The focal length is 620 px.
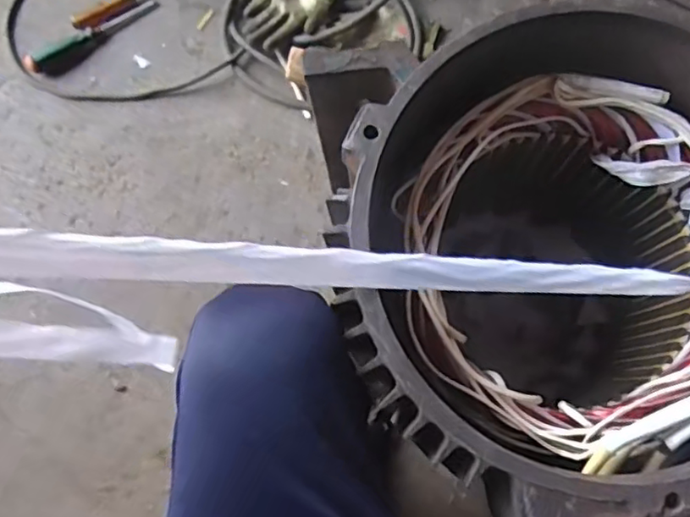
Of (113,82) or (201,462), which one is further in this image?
(113,82)

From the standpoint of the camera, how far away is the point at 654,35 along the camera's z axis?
0.46 metres

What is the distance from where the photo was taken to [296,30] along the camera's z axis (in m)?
0.96

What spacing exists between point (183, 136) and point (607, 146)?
62.3 cm

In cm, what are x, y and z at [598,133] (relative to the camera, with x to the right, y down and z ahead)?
(23.7, -11.7, 55.8)

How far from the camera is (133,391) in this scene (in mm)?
844

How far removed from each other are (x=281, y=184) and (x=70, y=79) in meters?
0.37

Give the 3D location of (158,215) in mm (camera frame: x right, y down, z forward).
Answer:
(-265, -62, 914)

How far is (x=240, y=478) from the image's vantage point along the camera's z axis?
0.37 metres

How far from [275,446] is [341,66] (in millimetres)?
310

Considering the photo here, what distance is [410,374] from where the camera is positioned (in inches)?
15.47

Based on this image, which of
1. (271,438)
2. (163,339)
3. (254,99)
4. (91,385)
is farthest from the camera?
(254,99)

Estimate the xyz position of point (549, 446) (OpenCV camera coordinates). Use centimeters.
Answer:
(15.2, 14.0, 44.8)

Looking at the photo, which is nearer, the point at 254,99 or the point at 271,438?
the point at 271,438

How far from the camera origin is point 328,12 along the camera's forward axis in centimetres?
94.8

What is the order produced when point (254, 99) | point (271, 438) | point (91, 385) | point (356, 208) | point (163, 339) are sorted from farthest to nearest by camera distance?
point (254, 99)
point (91, 385)
point (163, 339)
point (356, 208)
point (271, 438)

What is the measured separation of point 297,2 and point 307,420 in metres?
0.77

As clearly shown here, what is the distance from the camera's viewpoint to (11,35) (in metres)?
1.00

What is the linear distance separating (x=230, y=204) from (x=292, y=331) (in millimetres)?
573

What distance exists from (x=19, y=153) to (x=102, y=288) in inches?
9.17

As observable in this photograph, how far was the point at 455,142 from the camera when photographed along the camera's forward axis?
485mm

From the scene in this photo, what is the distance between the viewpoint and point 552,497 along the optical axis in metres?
0.38

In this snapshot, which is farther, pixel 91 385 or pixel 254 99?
pixel 254 99
